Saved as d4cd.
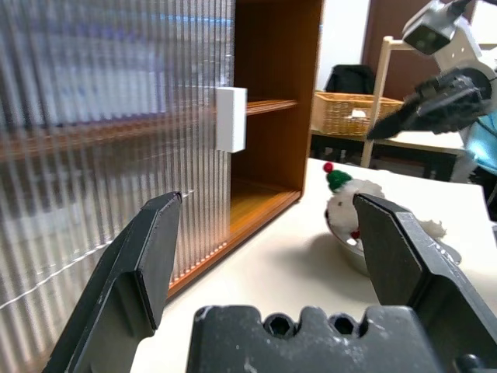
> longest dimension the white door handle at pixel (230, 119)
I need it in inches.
about 2.4 inches
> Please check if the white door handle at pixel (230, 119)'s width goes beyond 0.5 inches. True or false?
true
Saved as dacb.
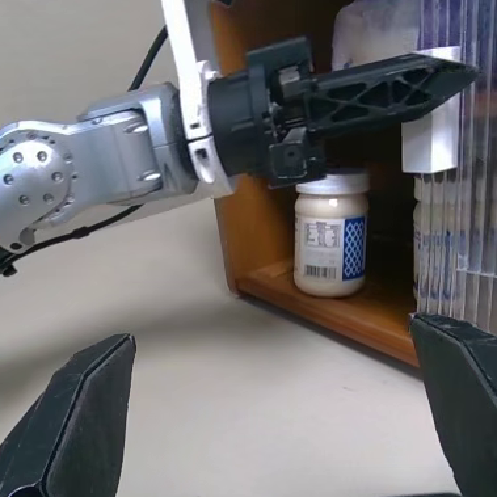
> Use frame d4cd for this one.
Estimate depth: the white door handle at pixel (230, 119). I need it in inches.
about 11.3 inches
